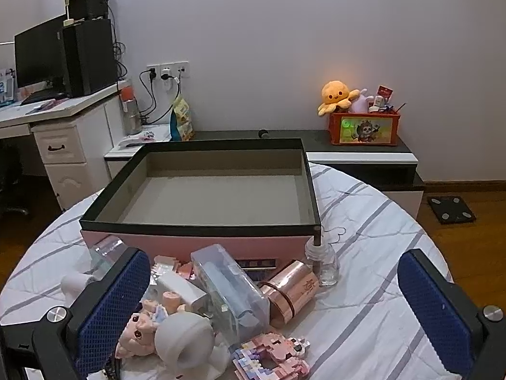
Input: Looking at the gripper camera image, is the box seen at 372,129 wider than 8 cm?
(1) Yes
(2) No
Output: (1) Yes
Input: Looking at the box seen at 372,129, would the pink brick model have to come closer to the camera or go farther from it to end up there?
(1) closer
(2) farther
Output: (2) farther
Input: Please say which way the box seen at 372,129 must be moved horizontally for it to be centred in this photo.
(1) left
(2) right
Output: (1) left
Input: Is the small bottle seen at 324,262 supposed to come closer to the camera or go farther from the camera to get to the box seen at 372,129?
(1) farther
(2) closer
Output: (1) farther
Input: Quick one: is the copper cup closer to the lens than the box seen at 372,129, or farther?
(1) closer
(2) farther
Output: (1) closer
Input: which way does the pink brick model move in the image to get to the box seen at 372,129, up or down?
(1) up
(2) down
Output: (1) up
Input: Moving the box seen at 372,129 toward the small bottle: up or down, as seen in the picture?
(1) down
(2) up
Output: (1) down
